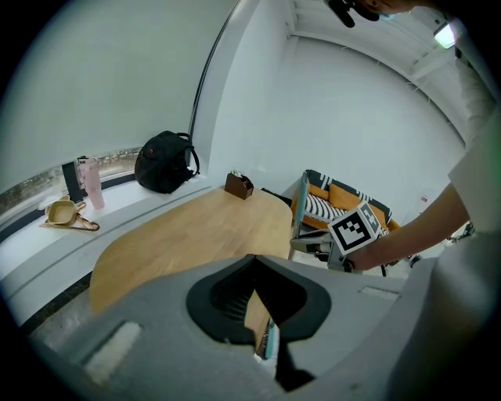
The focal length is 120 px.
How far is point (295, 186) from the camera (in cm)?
177.1
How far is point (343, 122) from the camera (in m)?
1.198
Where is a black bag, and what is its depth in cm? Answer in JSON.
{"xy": [160, 169], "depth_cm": 52.9}
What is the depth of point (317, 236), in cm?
26.3
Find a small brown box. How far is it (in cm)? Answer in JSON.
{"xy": [240, 187], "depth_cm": 68.9}
